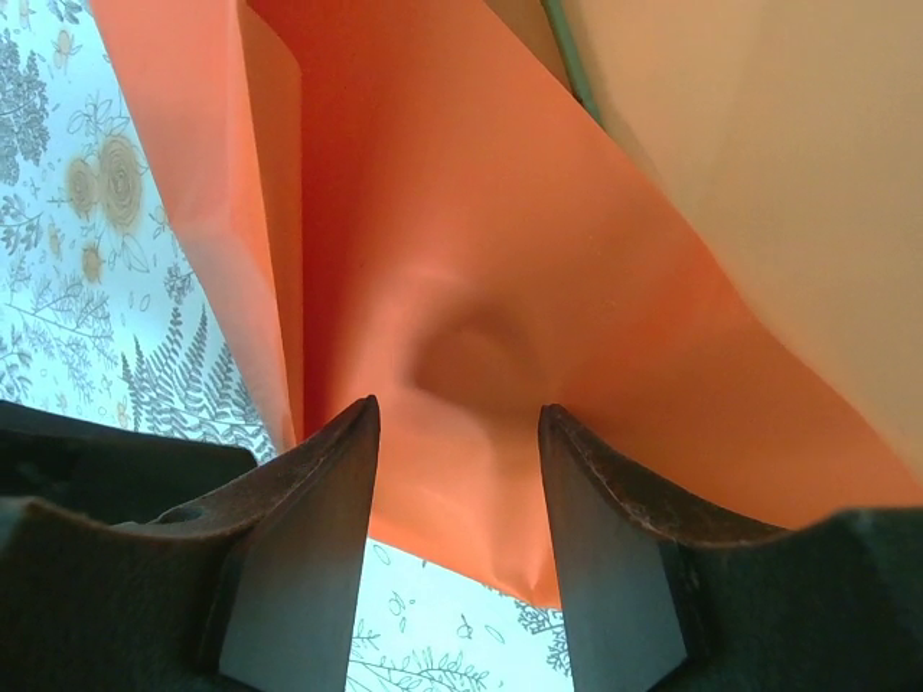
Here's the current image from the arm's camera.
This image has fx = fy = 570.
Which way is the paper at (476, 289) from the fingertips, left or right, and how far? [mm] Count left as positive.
-5
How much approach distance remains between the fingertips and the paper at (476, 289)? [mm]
23
